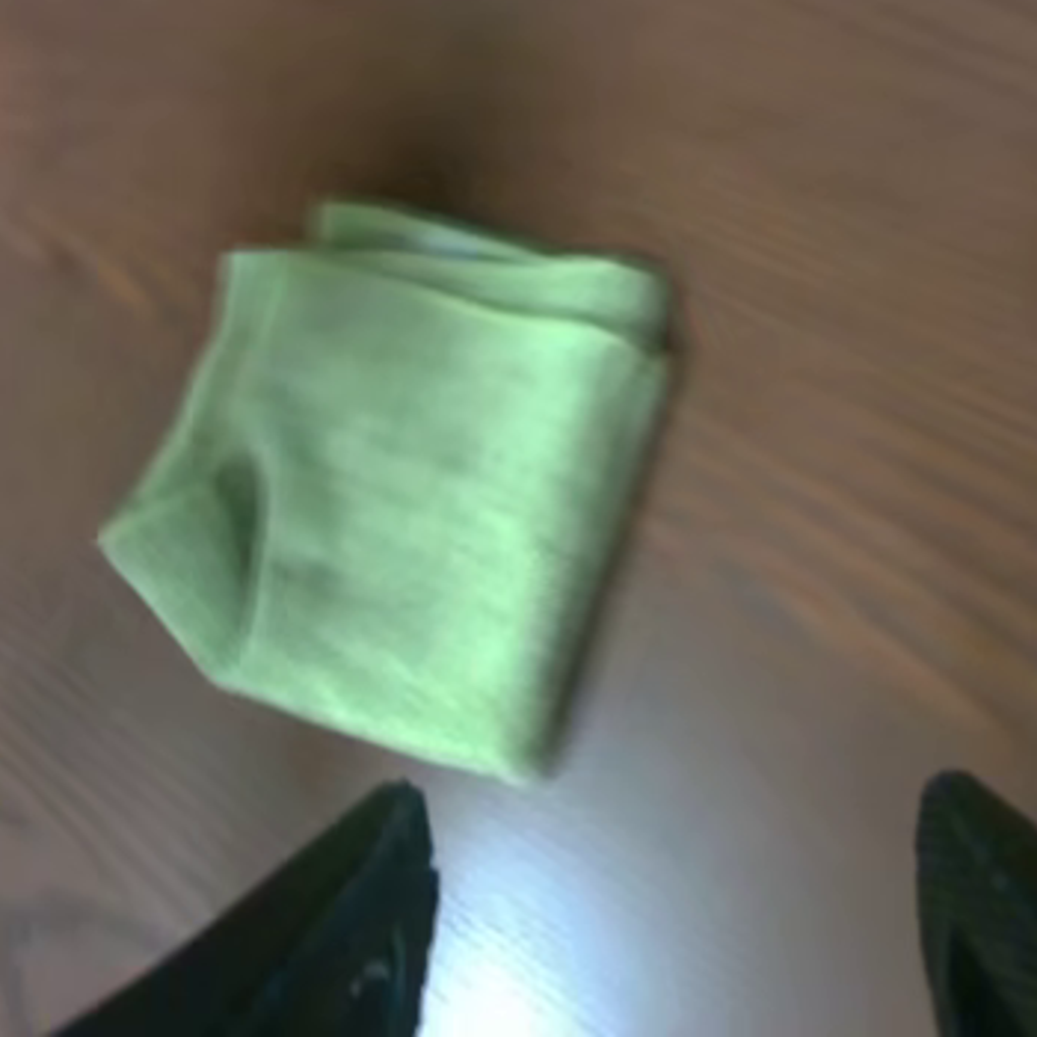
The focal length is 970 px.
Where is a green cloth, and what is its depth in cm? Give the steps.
Pixel: (359, 534)
Edges: (301, 715), (460, 228)
Apparent size = √((460 - 301)² + (715 - 228)²) = 512 px
True size ≈ 17.2 cm
Depth = focal length × true size / apparent size = 970 × 17.2 / 512 = 32.6 cm
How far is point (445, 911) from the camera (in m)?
0.30
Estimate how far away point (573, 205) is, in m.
0.34
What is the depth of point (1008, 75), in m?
0.32
